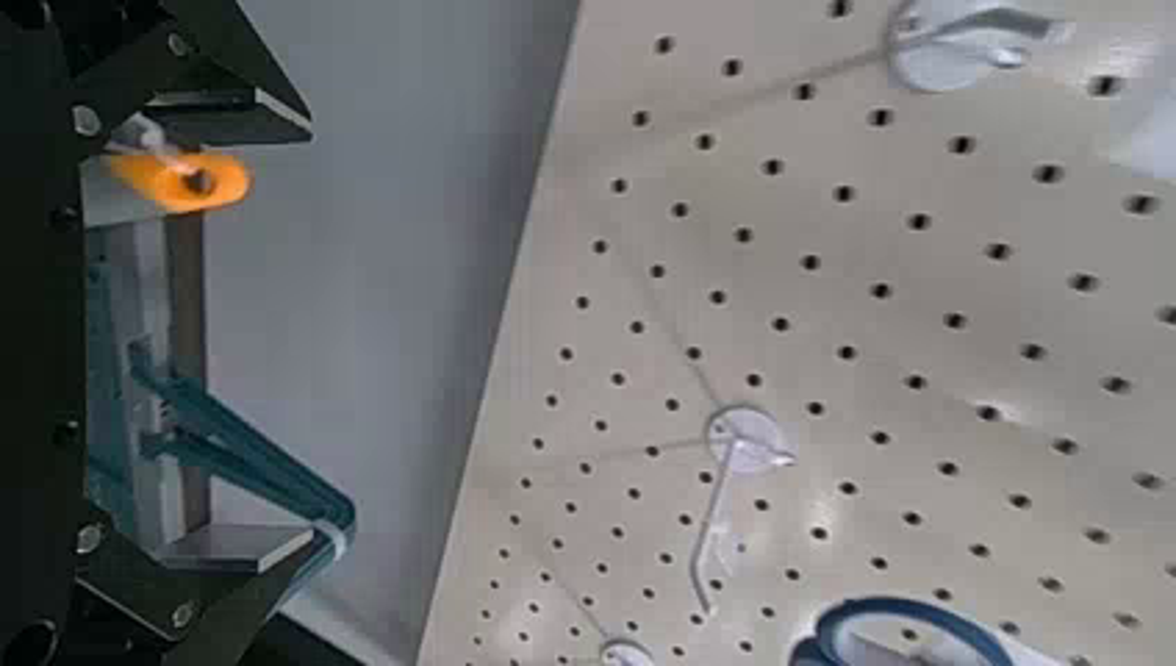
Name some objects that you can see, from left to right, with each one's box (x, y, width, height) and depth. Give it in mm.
1. beige pegboard: [422, 0, 754, 666], 229 mm
2. white plastic hook: [691, 405, 105, 211], 277 mm
3. white plastic hook: [888, 0, 185, 92], 202 mm

